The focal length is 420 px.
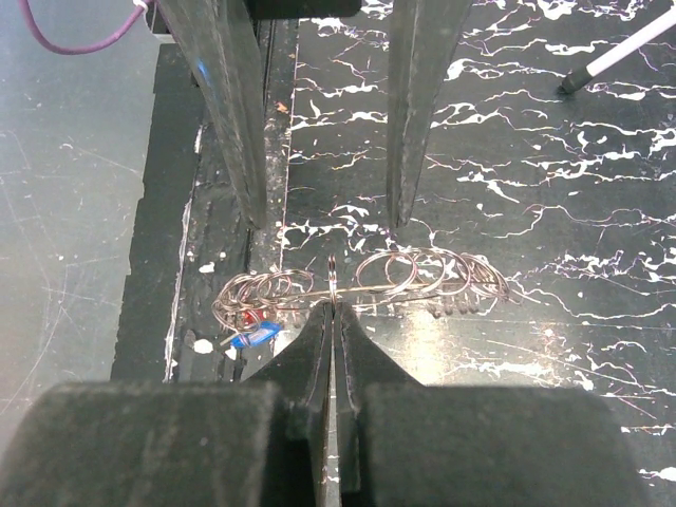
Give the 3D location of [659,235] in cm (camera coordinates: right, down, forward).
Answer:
(31.5, -2.2, 40.1)

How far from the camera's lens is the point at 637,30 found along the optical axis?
45.1 cm

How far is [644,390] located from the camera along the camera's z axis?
37.1 cm

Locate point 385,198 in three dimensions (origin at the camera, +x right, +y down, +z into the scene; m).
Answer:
(0.047, -0.060, 0.420)

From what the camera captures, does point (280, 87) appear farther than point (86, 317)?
Yes

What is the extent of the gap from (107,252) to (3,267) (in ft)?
0.359

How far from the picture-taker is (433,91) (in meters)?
0.107

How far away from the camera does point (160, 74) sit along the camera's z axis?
1.517 feet

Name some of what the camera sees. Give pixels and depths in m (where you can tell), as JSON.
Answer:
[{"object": "white pen", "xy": [627, 51], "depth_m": 0.387}, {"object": "blue key", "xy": [255, 335]}, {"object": "keyring", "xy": [423, 277]}]

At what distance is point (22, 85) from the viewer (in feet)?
1.533

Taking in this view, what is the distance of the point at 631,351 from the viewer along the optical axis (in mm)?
378

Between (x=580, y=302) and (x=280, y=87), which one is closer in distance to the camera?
(x=580, y=302)

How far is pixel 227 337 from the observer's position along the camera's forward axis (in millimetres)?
399

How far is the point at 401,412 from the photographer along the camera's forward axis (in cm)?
3.2

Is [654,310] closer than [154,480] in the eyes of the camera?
No

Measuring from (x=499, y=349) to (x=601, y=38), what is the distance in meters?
0.361

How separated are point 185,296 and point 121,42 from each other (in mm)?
311

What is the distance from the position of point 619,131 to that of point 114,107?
0.543 m
